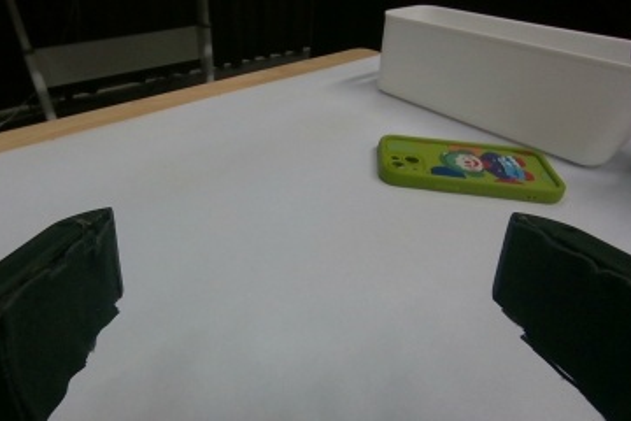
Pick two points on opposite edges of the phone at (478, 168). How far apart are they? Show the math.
Actual span ~ 15.0 cm
Opposite edges: (380, 157), (561, 179)
Apparent span = sqrt((561 - 380)**2 + (179 - 157)**2) = 182 px
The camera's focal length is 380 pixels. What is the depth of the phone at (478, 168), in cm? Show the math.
Depth = focal length * actual span / apparent span = 380 * 15.0 / 182 = 31.3 cm
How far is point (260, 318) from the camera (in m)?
0.218
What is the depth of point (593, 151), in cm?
34.6
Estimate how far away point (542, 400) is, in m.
0.184
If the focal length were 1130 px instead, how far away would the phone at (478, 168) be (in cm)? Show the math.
Depth = focal length * actual span / apparent span = 1130 * 15.0 / 182 = 93.1 cm
